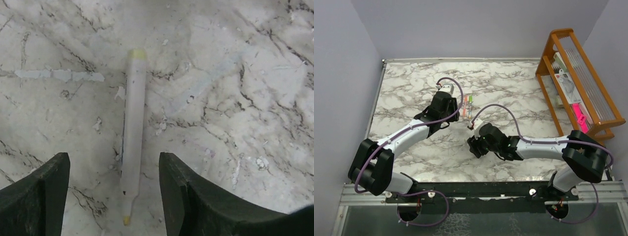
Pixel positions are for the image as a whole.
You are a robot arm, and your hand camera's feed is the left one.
Width-wise, the whitish yellow-tipped pen at (133, 135) comes in at 1.3 cm.
Along the camera's viewing axis, the shiny marble worktop at (269, 65) is 17.2 cm out.
Along its longest axis, the whitish yellow-tipped pen at (133, 135) measures 11.6 cm.
